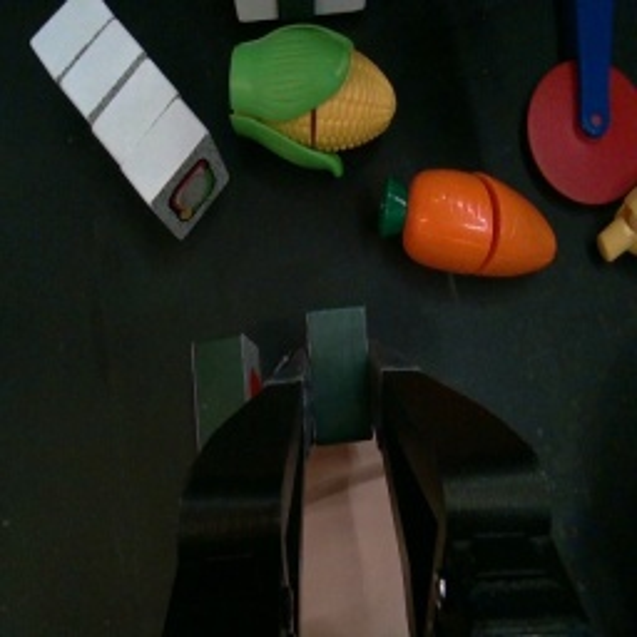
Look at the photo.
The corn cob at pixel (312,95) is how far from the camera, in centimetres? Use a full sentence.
In camera coordinates, the corn cob at pixel (312,95) has a depth of 17.3 cm.
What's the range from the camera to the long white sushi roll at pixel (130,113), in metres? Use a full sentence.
The camera sees the long white sushi roll at pixel (130,113) at a depth of 0.170 m.
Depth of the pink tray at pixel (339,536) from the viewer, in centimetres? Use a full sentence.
From the lens, the pink tray at pixel (339,536) is about 17.7 cm away.
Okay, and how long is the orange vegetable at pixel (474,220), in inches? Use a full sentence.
The longest visible dimension of the orange vegetable at pixel (474,220) is 2.6 in.
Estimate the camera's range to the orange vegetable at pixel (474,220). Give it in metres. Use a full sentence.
The orange vegetable at pixel (474,220) is at a depth of 0.171 m.
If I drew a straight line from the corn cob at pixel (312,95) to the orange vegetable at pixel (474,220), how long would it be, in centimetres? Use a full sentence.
Taking depth into account, the corn cob at pixel (312,95) and the orange vegetable at pixel (474,220) are 8.2 cm apart.
